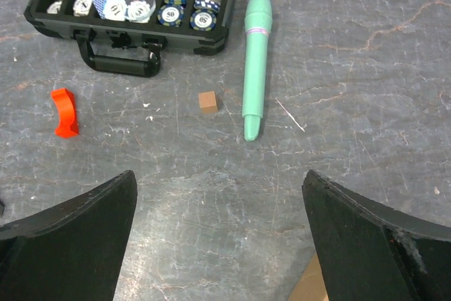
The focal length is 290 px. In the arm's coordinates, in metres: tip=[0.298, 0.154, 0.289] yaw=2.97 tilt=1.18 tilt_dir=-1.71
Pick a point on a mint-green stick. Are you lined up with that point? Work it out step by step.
Mint-green stick: at (258, 21)
Where the gripper would land if lowered straight down: (237, 208)
Error right in the picture: about 0.037 m
Error up in the picture: about 0.282 m
Picture right, in the arm's axes = (cos(yaw), sin(yaw)) = (cos(2.97), sin(2.97)) = (-0.985, 0.171)
Picture up, in the arm's axes = (-sin(yaw), cos(yaw)) = (-0.171, -0.985)
Move = error right * picture right + error up * picture up = 0.037 * (-0.985, 0.171) + 0.282 * (-0.171, -0.985) = (-0.085, -0.271) m
New position = tip + move = (0.298, 0.154) + (-0.085, -0.271) = (0.213, -0.117) m
Length of the move = sqrt((-0.085)^2 + (-0.271)^2) = 0.284 m
Lined up (within 0.02 m)? 0.284 >= 0.02, so no
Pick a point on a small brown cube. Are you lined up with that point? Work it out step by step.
Small brown cube: at (207, 97)
Where the gripper would land if lowered straight down: (237, 208)
Error right in the picture: about -0.043 m
Error up in the picture: about 0.164 m
Picture right, in the arm's axes = (cos(yaw), sin(yaw)) = (cos(2.97), sin(2.97)) = (-0.985, 0.171)
Picture up, in the arm's axes = (-sin(yaw), cos(yaw)) = (-0.171, -0.985)
Move = error right * picture right + error up * picture up = -0.043 * (-0.985, 0.171) + 0.164 * (-0.171, -0.985) = (0.014, -0.169) m
New position = tip + move = (0.298, 0.154) + (0.014, -0.169) = (0.312, -0.015) m
Length of the move = sqrt(0.014^2 + (-0.169)^2) = 0.170 m
Lined up (within 0.02 m)? 0.170 >= 0.02, so no
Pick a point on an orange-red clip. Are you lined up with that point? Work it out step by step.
Orange-red clip: at (61, 95)
Where the gripper would land if lowered straight down: (237, 208)
Error right in the picture: about -0.280 m
Error up in the picture: about 0.178 m
Picture right, in the arm's axes = (cos(yaw), sin(yaw)) = (cos(2.97), sin(2.97)) = (-0.985, 0.171)
Picture up, in the arm's axes = (-sin(yaw), cos(yaw)) = (-0.171, -0.985)
Move = error right * picture right + error up * picture up = -0.280 * (-0.985, 0.171) + 0.178 * (-0.171, -0.985) = (0.245, -0.223) m
New position = tip + move = (0.298, 0.154) + (0.245, -0.223) = (0.543, -0.069) m
Length of the move = sqrt(0.245^2 + (-0.223)^2) = 0.331 m
Lined up (within 0.02 m)? 0.331 >= 0.02, so no
